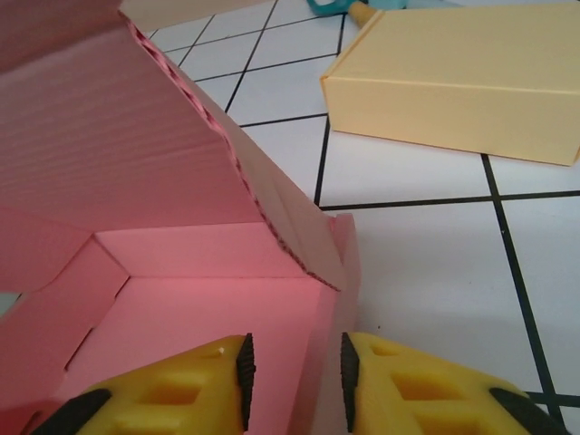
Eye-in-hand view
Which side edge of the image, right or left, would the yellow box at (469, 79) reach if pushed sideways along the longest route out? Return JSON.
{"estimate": "left"}
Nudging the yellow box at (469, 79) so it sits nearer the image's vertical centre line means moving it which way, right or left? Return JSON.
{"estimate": "left"}
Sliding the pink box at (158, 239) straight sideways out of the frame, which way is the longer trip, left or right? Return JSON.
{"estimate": "right"}
